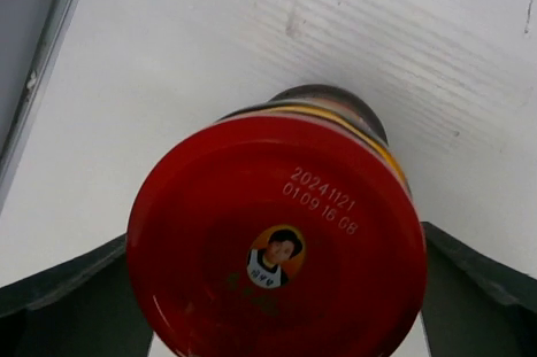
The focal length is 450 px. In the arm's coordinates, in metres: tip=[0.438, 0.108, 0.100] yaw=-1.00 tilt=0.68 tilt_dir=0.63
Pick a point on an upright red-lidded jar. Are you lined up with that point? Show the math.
Upright red-lidded jar: at (279, 241)
Where the gripper would land if lowered vertically: (291, 229)
Gap right in the picture ≈ 0.002 m
Gap up in the picture ≈ 0.013 m (measured parallel to the ground, though from here the point appears below the landing spot)
Picture right, in the arm's axes = (cos(yaw), sin(yaw)) = (cos(-1.00), sin(-1.00)) = (0.540, -0.841)
Picture up, in the arm's axes = (-sin(yaw), cos(yaw)) = (0.841, 0.540)
Move = gap right × picture right + gap up × picture up = 0.002 × (0.540, -0.841) + 0.013 × (0.841, 0.540) = (0.012, 0.005) m
Target = tip + move = (0.438, 0.108) + (0.012, 0.005) = (0.450, 0.113) m
Length of the move = √(0.012² + 0.005²) = 0.013 m
Lined up (within 0.02 m)? 0.013 < 0.02, so yes
